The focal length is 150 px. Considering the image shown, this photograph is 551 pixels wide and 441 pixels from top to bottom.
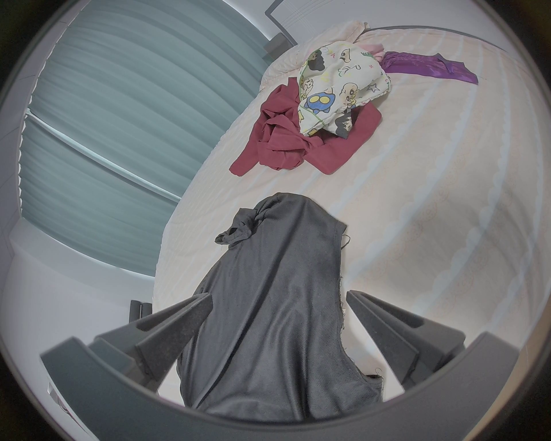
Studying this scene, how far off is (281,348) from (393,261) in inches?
6.91

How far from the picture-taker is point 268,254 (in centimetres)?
23.5

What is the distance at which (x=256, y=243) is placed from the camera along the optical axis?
267 millimetres

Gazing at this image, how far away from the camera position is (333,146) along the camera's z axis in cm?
21.4

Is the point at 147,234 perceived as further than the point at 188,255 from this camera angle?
Yes

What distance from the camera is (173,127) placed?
1031mm

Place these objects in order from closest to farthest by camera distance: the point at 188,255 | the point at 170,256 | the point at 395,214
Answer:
the point at 395,214 → the point at 188,255 → the point at 170,256

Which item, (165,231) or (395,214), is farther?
(165,231)

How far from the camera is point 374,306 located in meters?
0.062

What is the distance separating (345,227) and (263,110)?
361 mm

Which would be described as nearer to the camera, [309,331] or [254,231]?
[309,331]

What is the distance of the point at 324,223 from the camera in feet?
0.631

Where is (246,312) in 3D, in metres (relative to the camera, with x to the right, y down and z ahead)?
(-0.048, 0.153, 0.222)

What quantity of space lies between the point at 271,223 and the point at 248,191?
15.2 centimetres

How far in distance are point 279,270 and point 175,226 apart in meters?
0.973

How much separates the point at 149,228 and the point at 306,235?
2059 mm

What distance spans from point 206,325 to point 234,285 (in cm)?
14.5

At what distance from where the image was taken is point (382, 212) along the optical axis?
0.503 ft

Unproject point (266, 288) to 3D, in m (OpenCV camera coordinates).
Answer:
(-0.013, 0.106, 0.218)

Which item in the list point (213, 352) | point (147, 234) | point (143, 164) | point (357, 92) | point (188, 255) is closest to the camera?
point (357, 92)

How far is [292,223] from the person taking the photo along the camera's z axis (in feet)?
0.734

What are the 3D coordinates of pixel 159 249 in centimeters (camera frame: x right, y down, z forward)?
(-160.9, 39.4, 172.7)

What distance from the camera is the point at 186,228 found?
67.5 cm
